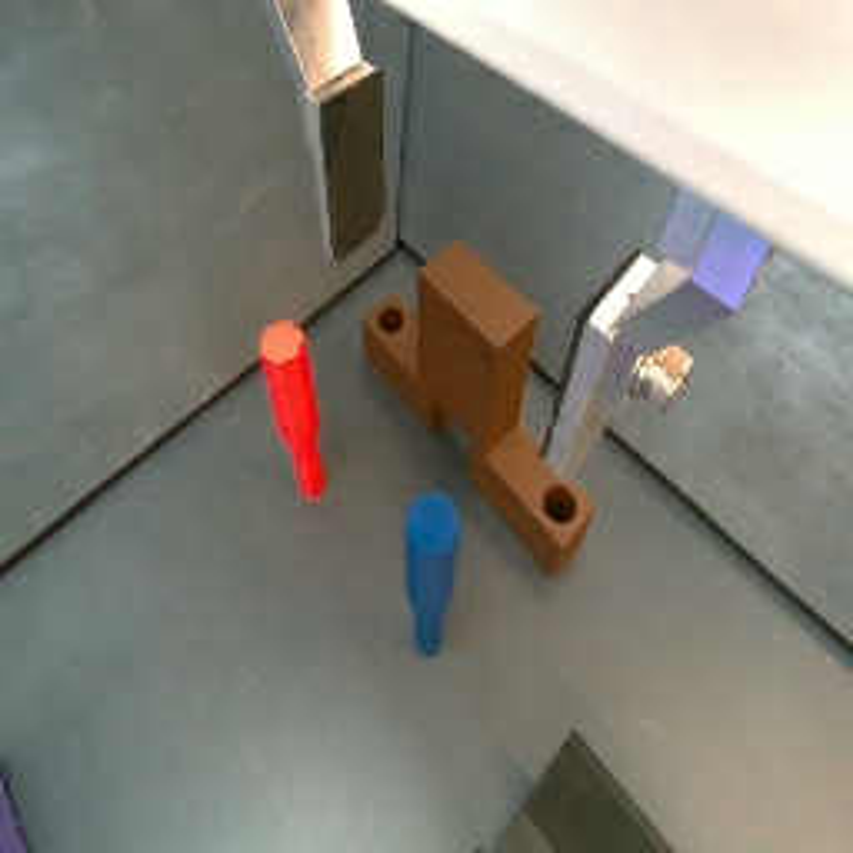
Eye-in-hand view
Query: I'm curious how wide the red peg at x=294, y=408 is. A rough figure will do. Use a full sentence.
Result: The real-world width of the red peg at x=294, y=408 is close to 2 cm.
Query: Check the length of the red peg at x=294, y=408. A rough figure will do. Use a full sentence.
Result: Physically, the red peg at x=294, y=408 is about 10 cm in length.
Query: camera to the blue peg at x=431, y=568 distance pls
A rough figure will do. Use a full sentence.
Result: The depth of the blue peg at x=431, y=568 is 21 cm.
Query: Please tell me the depth of the red peg at x=294, y=408 as seen from the camera. A rough figure will do. Use a full sentence.
Result: In this image, the depth of the red peg at x=294, y=408 is roughly 27 cm.
